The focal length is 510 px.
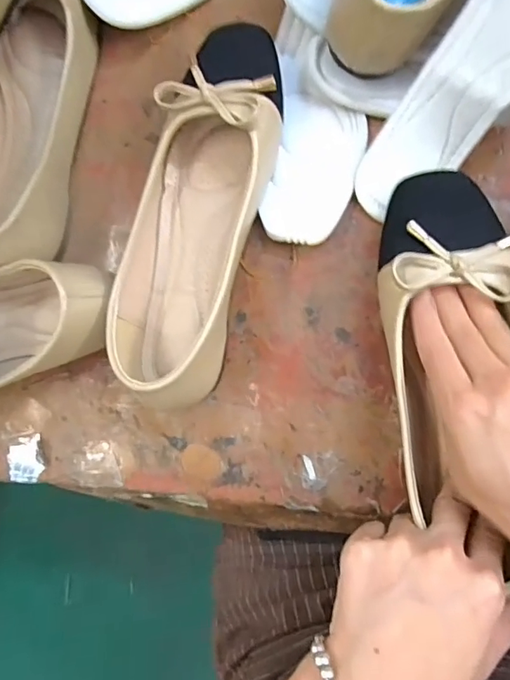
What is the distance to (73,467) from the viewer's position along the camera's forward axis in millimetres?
367

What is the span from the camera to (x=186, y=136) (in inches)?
13.86

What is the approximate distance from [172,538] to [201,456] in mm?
1227

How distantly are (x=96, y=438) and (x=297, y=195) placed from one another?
223 mm

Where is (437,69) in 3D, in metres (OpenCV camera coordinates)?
(0.102, -0.151, 0.283)

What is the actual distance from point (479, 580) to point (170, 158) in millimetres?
311

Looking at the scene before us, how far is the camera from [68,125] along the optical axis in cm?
34.8

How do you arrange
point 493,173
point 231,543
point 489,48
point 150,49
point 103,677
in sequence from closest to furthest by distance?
point 489,48 → point 493,173 → point 150,49 → point 231,543 → point 103,677

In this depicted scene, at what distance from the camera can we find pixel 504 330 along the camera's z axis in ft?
0.939

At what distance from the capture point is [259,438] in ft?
1.132

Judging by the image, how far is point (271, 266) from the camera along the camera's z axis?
34.6 centimetres

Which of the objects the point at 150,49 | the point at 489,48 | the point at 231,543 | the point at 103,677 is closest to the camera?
the point at 489,48

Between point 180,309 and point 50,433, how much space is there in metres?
0.139

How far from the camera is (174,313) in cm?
34.2

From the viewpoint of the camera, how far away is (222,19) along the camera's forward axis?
0.357 meters

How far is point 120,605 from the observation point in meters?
1.381

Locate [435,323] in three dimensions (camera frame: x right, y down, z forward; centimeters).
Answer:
(10.4, -0.9, 29.3)

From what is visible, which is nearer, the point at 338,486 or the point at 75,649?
the point at 338,486

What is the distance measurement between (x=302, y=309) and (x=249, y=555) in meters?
0.218

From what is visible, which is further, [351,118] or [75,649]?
[75,649]

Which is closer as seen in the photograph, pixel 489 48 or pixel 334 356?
pixel 489 48

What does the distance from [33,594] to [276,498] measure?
1.300m

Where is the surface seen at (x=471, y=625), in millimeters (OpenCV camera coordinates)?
(99, 130, 231)
